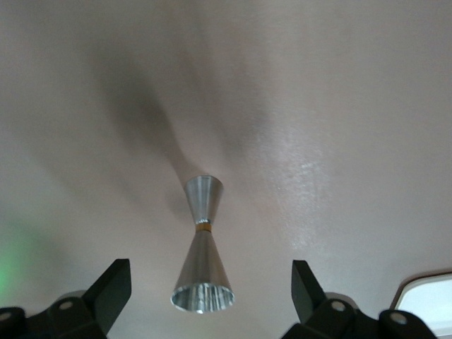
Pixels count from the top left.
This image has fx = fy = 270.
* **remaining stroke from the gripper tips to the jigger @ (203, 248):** 5.6 cm.
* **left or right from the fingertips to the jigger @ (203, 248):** Left.
